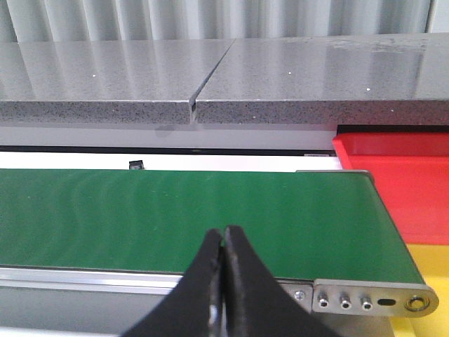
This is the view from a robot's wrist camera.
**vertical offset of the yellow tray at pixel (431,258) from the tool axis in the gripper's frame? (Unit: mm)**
You'd move 127 mm down.

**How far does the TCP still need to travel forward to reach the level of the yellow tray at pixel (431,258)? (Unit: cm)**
Approximately 17.5 cm.

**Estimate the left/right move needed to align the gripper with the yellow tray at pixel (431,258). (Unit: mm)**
It comes to 190 mm to the right.

